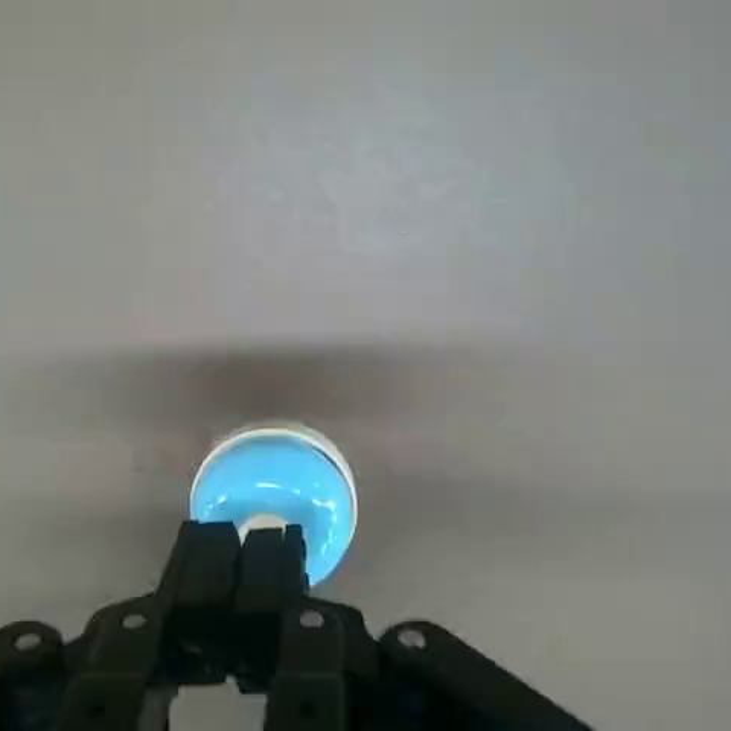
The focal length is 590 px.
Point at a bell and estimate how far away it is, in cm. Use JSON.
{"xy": [264, 489], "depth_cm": 19.8}
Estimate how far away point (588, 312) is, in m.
0.212
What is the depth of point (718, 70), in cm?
19.8
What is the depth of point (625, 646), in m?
0.231
